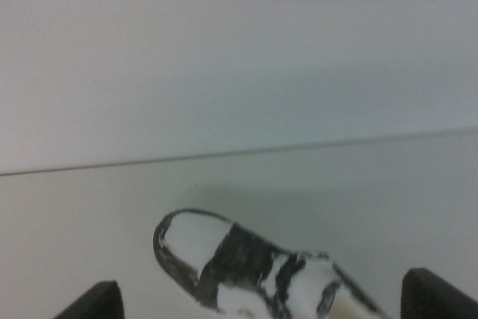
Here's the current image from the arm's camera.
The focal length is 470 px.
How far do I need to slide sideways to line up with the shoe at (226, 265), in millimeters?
Left by 20 millimeters.

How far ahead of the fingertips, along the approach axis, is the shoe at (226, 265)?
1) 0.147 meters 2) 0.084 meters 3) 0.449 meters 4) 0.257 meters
1

